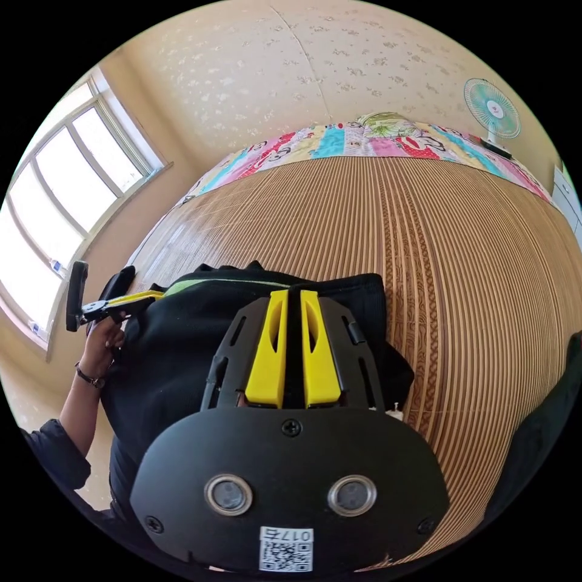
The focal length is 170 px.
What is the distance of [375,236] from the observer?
0.249 metres

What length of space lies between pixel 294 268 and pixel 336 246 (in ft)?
0.260

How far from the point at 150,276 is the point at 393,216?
744mm

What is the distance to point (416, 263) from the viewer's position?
20.1 centimetres

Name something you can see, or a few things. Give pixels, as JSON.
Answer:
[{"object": "black long sleeve", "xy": [182, 339]}]

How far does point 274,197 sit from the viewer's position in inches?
16.84

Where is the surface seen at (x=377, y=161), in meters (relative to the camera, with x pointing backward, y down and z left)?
(-0.390, -0.434, -0.282)

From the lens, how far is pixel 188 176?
1347 millimetres

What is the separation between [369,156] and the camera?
0.429 m

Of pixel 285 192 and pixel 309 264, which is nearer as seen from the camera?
pixel 309 264

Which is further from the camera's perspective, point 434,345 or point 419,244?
point 419,244

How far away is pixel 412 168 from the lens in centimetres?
32.6

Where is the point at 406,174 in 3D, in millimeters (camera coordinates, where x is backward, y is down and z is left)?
(-316, -331, -315)

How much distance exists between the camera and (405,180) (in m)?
0.303

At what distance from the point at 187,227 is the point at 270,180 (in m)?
0.374

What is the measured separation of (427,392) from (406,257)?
0.600 ft

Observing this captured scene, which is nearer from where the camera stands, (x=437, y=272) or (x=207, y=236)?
(x=437, y=272)

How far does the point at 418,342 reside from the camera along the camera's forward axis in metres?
0.155
